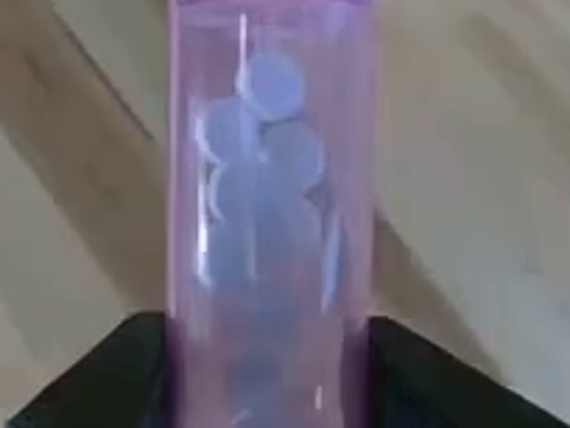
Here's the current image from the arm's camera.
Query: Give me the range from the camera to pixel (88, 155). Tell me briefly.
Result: About 30.2 cm.
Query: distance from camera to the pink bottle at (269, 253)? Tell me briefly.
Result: Close to 9.7 cm.
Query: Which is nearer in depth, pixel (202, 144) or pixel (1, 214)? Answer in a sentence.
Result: Pixel (202, 144) is closer.
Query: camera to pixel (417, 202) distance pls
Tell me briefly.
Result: About 26.9 cm from the camera.
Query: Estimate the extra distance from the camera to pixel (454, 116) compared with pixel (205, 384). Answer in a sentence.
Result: Pixel (454, 116) sits 16.6 cm further back.
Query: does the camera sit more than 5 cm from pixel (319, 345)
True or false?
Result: True
